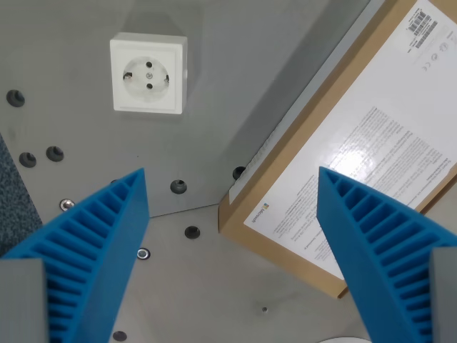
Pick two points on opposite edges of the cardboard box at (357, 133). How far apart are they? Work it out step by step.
Real size ≈ 15.6 cm
Endpoints: (313, 95), (433, 199)
Size in pixels = √((433 − 313)² + (199 − 95)²) = 159 px
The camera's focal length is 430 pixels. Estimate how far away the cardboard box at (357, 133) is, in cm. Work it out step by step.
Distance from the camera = focal length × real size ÷ size in pixels = 430 × 15.6 ÷ 159 = 42.2 cm
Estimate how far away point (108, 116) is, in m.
0.442
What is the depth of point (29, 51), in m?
0.412
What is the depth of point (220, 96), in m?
0.435
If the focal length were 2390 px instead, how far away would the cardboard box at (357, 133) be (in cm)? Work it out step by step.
Distance from the camera = focal length × real size ÷ size in pixels = 2390 × 15.6 ÷ 159 = 234.5 cm
